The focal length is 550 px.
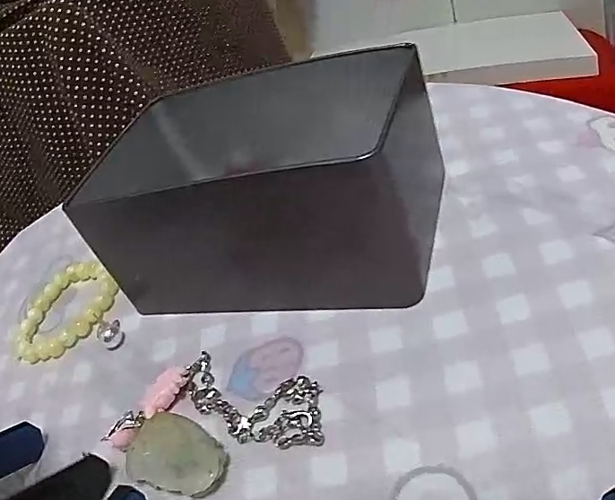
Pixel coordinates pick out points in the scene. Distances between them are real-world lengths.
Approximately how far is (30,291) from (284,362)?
205 mm

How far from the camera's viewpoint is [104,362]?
24.6 cm

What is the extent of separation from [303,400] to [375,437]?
3.2cm

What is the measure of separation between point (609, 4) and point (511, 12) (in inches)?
9.57

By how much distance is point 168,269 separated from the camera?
0.229 meters

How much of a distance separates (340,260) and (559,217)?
0.096 meters

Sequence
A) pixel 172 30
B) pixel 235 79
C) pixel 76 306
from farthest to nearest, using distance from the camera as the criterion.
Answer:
pixel 172 30, pixel 76 306, pixel 235 79

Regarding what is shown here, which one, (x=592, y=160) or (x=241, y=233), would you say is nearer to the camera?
(x=241, y=233)

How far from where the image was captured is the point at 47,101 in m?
0.666

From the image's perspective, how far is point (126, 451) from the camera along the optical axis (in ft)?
0.651

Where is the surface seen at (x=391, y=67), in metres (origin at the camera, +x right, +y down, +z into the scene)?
(0.035, -0.081, 0.235)

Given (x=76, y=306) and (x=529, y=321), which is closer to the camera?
(x=529, y=321)

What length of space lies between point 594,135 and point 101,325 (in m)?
0.264

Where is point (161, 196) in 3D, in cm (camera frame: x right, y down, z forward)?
(-5.3, -2.1, 19.8)

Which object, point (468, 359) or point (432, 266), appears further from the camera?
point (432, 266)

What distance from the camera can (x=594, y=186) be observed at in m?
0.223

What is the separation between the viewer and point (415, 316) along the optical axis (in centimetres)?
20.2

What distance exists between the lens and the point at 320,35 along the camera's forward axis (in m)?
1.334

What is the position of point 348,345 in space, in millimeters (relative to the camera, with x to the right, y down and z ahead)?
(15, 35, 203)

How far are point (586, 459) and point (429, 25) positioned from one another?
130.6cm

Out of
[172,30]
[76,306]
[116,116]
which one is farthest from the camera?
[172,30]

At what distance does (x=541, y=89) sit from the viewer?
98.5cm

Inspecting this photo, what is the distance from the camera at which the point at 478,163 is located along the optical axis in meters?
0.260
